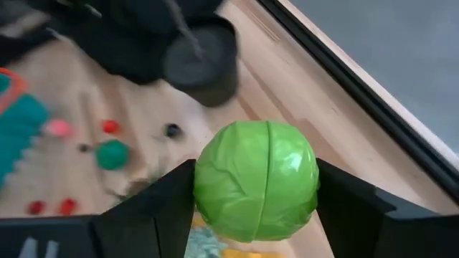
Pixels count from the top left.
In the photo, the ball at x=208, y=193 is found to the left of the gripper.
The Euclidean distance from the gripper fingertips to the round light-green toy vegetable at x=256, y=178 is 2.6 cm.
